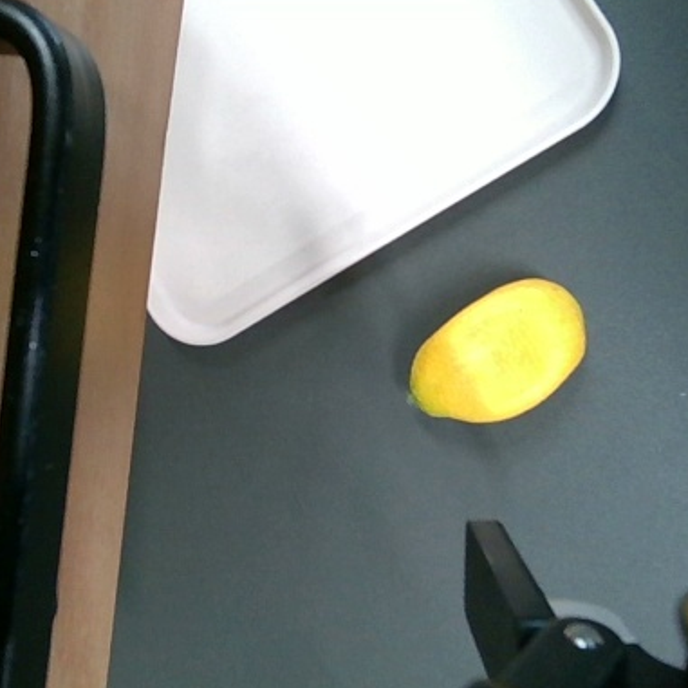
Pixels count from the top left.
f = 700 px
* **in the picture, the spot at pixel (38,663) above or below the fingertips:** below
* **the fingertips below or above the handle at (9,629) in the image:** above
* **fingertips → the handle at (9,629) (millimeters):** 60
